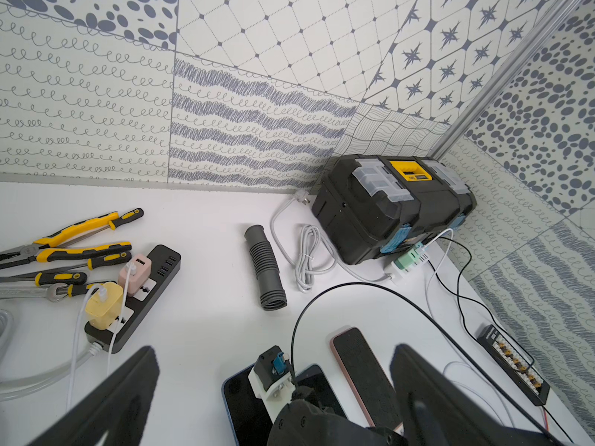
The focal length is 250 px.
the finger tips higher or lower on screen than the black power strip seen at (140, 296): lower
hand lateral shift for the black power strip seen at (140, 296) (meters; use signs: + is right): -0.202
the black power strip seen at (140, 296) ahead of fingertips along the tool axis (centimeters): 22.4
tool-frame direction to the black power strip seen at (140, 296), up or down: down
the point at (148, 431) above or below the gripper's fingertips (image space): below
